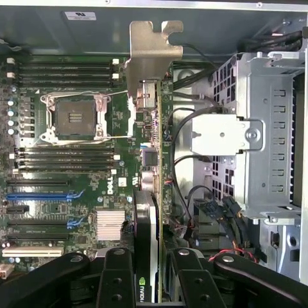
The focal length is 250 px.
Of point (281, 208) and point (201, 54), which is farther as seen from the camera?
point (201, 54)

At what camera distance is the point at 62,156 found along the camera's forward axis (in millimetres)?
362

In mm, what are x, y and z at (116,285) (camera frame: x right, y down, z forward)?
(-12, 42, 78)

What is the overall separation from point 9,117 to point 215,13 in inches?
11.90

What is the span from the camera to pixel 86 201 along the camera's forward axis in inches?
14.53

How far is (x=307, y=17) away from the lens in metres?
0.249

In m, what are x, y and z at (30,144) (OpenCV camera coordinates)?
(-0.181, -0.014, 0.358)

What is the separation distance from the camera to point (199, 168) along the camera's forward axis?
40.0cm

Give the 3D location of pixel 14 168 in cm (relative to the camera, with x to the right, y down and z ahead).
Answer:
(-19.8, 2.1, 34.3)

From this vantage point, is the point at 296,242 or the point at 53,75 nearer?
the point at 296,242

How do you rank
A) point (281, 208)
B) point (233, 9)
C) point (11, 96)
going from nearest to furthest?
point (233, 9) < point (281, 208) < point (11, 96)

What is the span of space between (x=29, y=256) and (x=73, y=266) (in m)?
0.331

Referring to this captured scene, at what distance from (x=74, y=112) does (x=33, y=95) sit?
2.53 inches

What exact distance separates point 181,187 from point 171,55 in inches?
11.39

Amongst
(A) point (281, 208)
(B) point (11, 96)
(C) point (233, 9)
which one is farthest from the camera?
(B) point (11, 96)

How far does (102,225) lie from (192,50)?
11.05 inches

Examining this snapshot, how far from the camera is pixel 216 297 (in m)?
0.074

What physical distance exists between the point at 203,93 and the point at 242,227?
0.209 metres

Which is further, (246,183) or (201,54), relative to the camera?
(201,54)

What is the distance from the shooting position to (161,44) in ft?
0.409

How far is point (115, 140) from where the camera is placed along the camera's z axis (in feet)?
1.214

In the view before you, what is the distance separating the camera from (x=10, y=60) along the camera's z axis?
1.100 feet

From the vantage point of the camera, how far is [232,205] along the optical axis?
0.969 feet
